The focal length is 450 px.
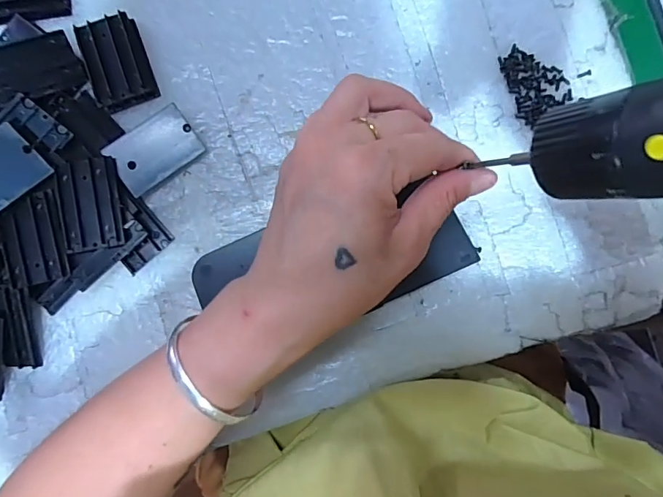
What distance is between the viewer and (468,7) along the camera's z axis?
29.8 centimetres

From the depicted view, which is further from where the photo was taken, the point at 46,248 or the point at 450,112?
the point at 450,112

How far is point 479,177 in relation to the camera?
0.204 metres

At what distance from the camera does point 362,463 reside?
7.92 inches

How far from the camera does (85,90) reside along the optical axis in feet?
0.955

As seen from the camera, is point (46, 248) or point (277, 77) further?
point (277, 77)

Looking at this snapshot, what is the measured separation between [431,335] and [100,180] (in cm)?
22.9

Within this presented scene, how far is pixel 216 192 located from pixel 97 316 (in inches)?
4.39

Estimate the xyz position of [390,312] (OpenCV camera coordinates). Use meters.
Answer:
(0.038, 0.041, 0.291)

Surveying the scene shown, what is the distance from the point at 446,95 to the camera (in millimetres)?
299

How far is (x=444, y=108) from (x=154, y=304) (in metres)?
0.229

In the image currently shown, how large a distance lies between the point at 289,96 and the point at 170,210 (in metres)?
0.108

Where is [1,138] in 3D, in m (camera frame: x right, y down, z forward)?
(-0.191, -0.064, 0.258)

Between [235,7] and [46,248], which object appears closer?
[46,248]

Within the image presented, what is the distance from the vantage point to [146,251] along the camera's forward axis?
0.289m

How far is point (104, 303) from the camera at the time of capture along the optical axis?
0.292m

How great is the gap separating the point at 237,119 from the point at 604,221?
24.8 cm

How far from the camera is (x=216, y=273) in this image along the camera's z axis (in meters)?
0.270

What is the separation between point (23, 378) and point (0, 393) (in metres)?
0.016

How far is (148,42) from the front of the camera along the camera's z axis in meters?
0.297

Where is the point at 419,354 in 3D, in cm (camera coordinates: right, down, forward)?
(5.7, 6.9, 29.5)
